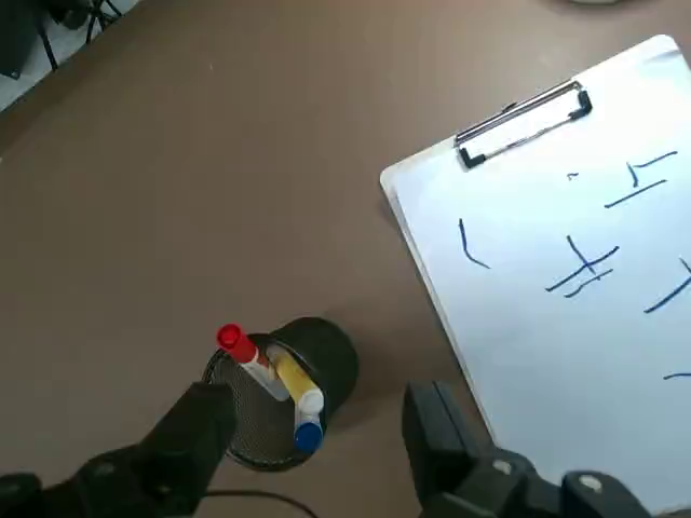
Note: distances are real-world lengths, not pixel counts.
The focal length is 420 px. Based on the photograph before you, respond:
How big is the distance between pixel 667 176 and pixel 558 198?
7.0cm

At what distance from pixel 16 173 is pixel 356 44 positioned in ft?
1.229

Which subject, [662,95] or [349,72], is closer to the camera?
[662,95]

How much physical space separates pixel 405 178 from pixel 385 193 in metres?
0.019

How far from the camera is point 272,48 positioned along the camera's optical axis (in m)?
0.358

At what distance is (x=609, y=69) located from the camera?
29.2cm

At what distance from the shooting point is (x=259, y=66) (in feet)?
1.186

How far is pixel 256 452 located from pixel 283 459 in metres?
0.023

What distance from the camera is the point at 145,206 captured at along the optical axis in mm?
394

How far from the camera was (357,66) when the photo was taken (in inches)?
13.37

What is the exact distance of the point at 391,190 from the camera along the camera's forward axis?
335 mm

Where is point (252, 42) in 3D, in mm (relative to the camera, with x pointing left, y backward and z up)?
(85, -363, 193)

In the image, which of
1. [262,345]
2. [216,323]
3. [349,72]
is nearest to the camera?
[262,345]

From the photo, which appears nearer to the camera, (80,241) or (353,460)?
(353,460)

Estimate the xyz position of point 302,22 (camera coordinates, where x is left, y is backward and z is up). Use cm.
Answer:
(3.9, -35.1, 20.4)

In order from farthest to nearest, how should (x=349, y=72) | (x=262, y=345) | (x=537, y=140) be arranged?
(x=349, y=72) → (x=537, y=140) → (x=262, y=345)

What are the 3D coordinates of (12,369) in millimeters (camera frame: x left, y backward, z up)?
(357, -440, -113)

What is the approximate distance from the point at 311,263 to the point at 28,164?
1.066ft

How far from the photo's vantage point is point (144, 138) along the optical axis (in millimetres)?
393

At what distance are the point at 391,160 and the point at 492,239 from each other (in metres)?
0.101

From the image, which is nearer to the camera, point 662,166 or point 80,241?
point 662,166

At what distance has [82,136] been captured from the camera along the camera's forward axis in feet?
1.347

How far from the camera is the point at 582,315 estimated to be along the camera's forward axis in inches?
11.86
